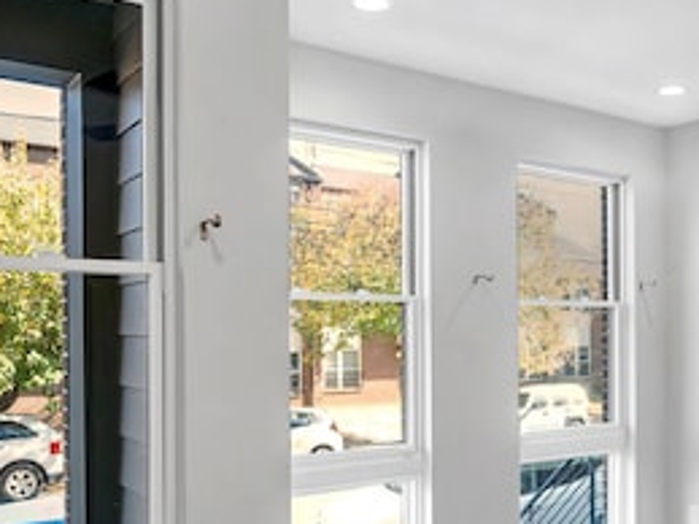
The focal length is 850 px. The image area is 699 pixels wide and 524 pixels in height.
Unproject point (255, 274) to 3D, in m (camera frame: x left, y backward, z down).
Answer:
(0.24, -2.40, 0.04)

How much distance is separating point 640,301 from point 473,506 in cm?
166

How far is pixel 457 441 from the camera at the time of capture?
13.4 ft

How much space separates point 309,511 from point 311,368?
2.14 feet

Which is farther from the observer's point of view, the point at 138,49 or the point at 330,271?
the point at 330,271

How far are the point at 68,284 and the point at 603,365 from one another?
336 cm

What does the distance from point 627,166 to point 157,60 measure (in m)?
3.19

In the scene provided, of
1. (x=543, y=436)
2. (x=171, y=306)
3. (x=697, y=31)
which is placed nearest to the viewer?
(x=171, y=306)

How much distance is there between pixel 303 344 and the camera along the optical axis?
3.85m

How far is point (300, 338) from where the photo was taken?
3.85 m

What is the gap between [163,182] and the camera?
238 centimetres

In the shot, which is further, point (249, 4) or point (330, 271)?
point (330, 271)

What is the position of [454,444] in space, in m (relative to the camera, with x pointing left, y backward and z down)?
(-0.52, -4.08, 0.90)

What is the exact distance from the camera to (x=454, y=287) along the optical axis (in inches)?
163

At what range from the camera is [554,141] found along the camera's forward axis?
14.9 ft

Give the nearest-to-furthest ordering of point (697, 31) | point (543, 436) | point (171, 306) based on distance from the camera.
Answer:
point (171, 306) < point (697, 31) < point (543, 436)

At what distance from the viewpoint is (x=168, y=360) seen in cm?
232

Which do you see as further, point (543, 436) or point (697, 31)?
point (543, 436)

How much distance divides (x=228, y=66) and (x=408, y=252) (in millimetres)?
1889

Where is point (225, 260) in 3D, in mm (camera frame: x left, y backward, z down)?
(314, -2362, 5)

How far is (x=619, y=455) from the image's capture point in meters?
4.77

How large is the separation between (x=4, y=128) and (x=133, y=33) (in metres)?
0.41

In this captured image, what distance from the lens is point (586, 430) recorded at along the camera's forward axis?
464cm
